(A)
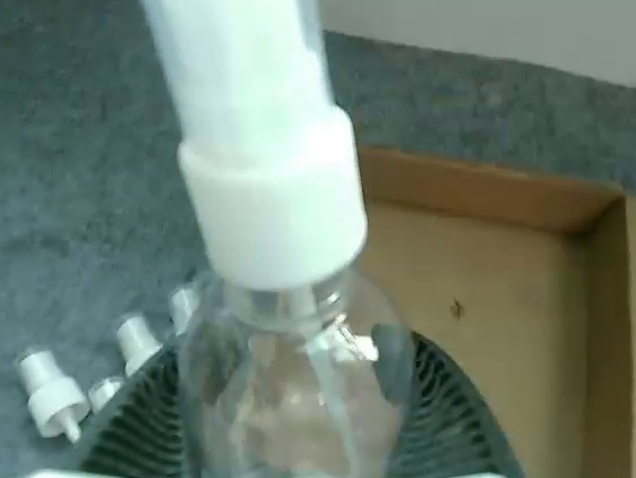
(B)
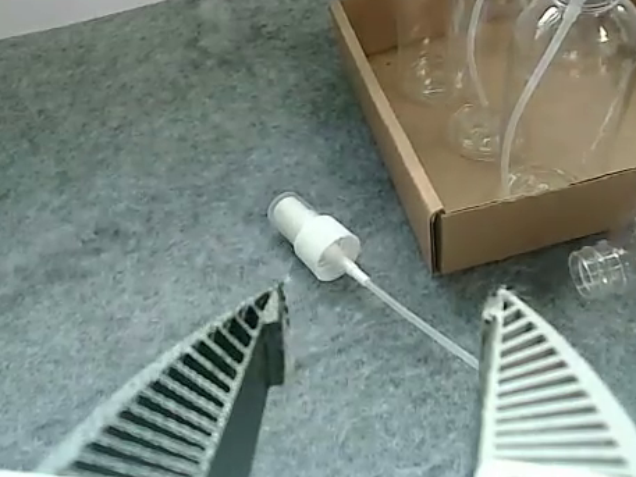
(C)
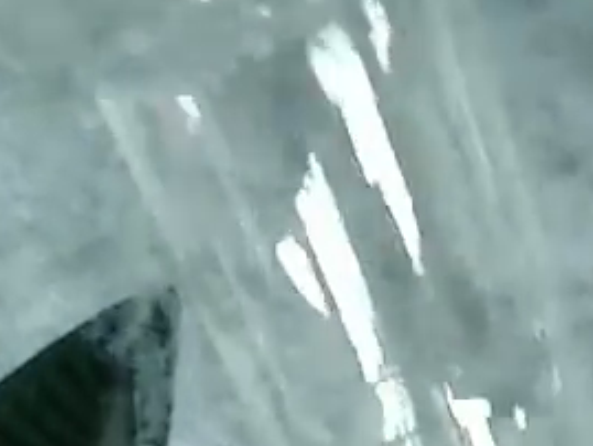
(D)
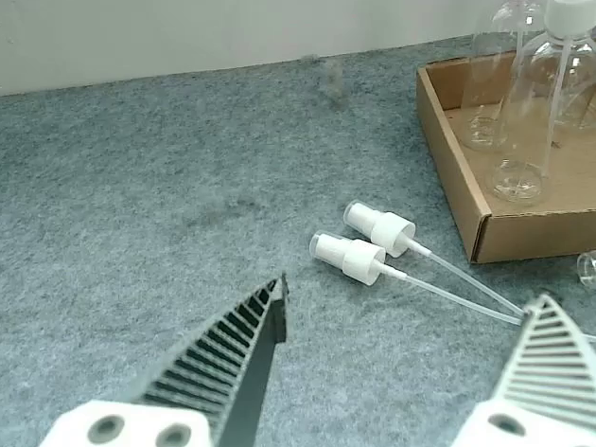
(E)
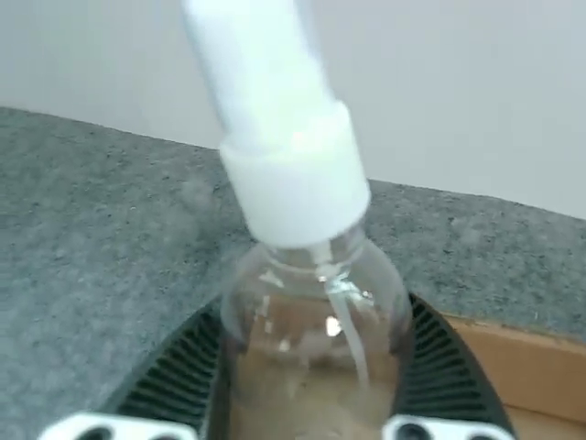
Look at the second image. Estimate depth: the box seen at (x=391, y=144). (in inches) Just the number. 10.0
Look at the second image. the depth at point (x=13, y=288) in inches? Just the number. 11.3
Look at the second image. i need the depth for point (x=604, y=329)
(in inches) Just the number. 9.1
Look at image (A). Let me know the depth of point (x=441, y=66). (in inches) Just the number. 13.6
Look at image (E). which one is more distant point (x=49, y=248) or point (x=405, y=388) point (x=49, y=248)
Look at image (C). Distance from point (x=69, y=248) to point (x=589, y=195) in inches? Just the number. 3.0
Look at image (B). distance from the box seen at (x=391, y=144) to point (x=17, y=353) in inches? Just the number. 7.1
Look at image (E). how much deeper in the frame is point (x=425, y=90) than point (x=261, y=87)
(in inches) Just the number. 5.8
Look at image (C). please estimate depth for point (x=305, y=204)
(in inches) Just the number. 5.7
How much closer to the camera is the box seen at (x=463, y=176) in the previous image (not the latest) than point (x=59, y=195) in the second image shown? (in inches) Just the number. 3.3
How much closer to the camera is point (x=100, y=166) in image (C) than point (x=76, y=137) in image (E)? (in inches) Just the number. 6.4
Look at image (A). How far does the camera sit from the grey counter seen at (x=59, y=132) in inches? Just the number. 13.8
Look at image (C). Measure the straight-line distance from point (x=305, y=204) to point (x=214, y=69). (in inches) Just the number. 1.0
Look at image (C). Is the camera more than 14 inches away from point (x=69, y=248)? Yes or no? no
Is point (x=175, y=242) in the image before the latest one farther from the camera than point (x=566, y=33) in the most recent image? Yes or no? yes
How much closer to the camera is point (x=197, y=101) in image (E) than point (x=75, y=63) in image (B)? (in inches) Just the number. 4.5
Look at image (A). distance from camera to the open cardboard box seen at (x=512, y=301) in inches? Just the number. 10.3
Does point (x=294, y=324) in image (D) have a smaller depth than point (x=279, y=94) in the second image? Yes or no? yes
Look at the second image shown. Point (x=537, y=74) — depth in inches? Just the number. 8.2
